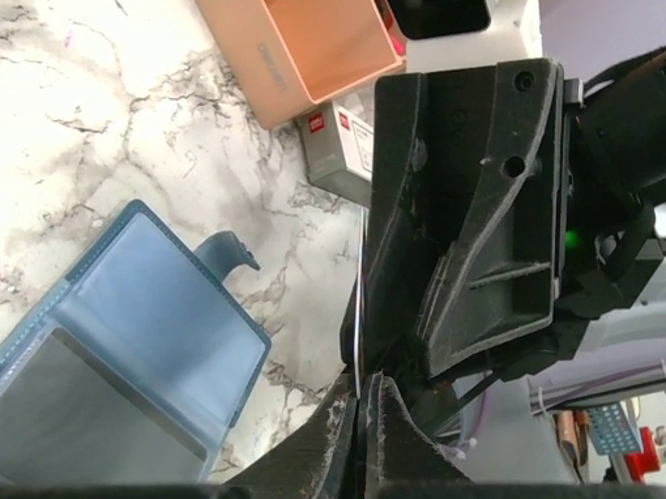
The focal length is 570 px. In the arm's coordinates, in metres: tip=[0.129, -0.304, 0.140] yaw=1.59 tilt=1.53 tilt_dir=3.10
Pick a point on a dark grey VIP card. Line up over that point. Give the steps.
Dark grey VIP card: at (71, 430)
Going straight down, the gripper lands at: (82, 471)
Gap right in the picture ≈ -0.010 m
Gap up in the picture ≈ 0.012 m
Picture right, in the arm's axes = (cos(yaw), sin(yaw)) = (cos(1.59), sin(1.59)) = (-0.019, 1.000)
Picture up, in the arm's axes = (-sin(yaw), cos(yaw)) = (-1.000, -0.019)
Move = gap right × picture right + gap up × picture up = -0.010 × (-0.019, 1.000) + 0.012 × (-1.000, -0.019) = (-0.012, -0.010) m
Target = tip + move = (0.129, -0.304) + (-0.012, -0.010) = (0.117, -0.314) m
Length of the move = √((-0.012)² + (-0.010)²) = 0.016 m
Lined up to begin with (within 0.02 m)? 0.016 < 0.02, so yes
